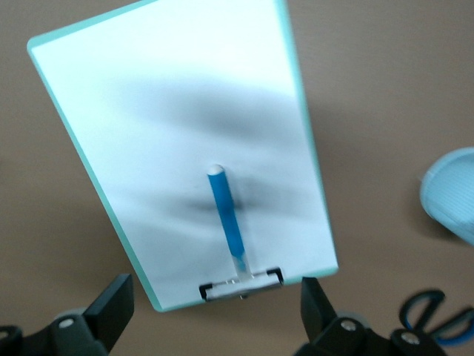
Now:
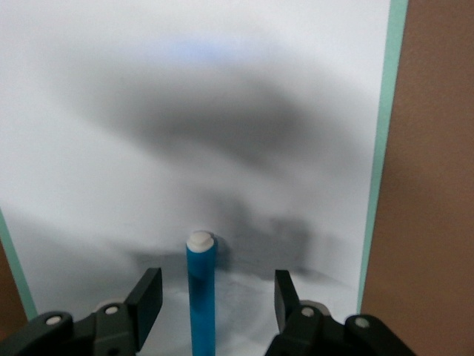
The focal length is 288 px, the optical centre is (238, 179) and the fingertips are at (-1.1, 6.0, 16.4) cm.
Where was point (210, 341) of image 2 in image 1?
[239, 239]
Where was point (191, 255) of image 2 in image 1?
[211, 178]
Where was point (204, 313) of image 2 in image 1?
[230, 217]
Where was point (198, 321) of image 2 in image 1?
[228, 224]
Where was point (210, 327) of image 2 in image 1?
[236, 228]
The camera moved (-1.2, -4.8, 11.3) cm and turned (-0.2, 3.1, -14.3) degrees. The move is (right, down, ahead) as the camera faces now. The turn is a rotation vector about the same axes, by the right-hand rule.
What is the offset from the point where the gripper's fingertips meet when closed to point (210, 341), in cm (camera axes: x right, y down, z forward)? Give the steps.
Same point in image 1: (239, 239)
Lens distortion: small
With the camera's turn undone = (239, 239) rotated by (0.2, -3.1, 14.3) degrees = (209, 235)
Parallax in y = 235 - 341 = -106 px
Pixels from centre = 235 - 179 = 56 px
Depth = (focal length * move down - pixels from centre * move ahead) / parallax = (288 * (-4.8) - 56 * 11.3) / (-106) = (-1382.4 - 632.8) / (-106) = -2015.2 / (-106) = 19.0 cm
Right of the camera = (x - centre x) * depth / focal length = (210 - 238) * 19.0 / 288 = -1.8 cm
Down from the camera = (y - centre y) * depth / focal length = (341 - 179) * 19.0 / 288 = 10.7 cm
Offset = (right, down, depth) - fingertips = (-1.8, 10.7, 19.0) - (-1.1, 6.0, 16.4) = (-0.7, 4.7, 2.6) cm
Between the fingers? no
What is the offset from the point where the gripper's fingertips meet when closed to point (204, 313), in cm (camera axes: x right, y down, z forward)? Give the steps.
Same point in image 1: (230, 217)
Lens distortion: small
With the camera's turn undone = (230, 217) rotated by (0.2, -3.1, 14.3) degrees = (205, 211)
Parallax in y = 211 - 313 = -102 px
Pixels from centre = 211 - 179 = 32 px
Depth = (focal length * move down - pixels from centre * move ahead) / parallax = (288 * (-4.8) - 32 * 11.3) / (-102) = (-1382.4 - 361.6) / (-102) = -1744 / (-102) = 17.1 cm
Right of the camera = (x - centre x) * depth / focal length = (204 - 238) * 17.1 / 288 = -2.0 cm
Down from the camera = (y - centre y) * depth / focal length = (313 - 179) * 17.1 / 288 = 8.0 cm
Offset = (right, down, depth) - fingertips = (-2.0, 8.0, 17.1) - (-1.1, 6.0, 16.4) = (-0.9, 2.0, 0.7) cm
Between the fingers? no
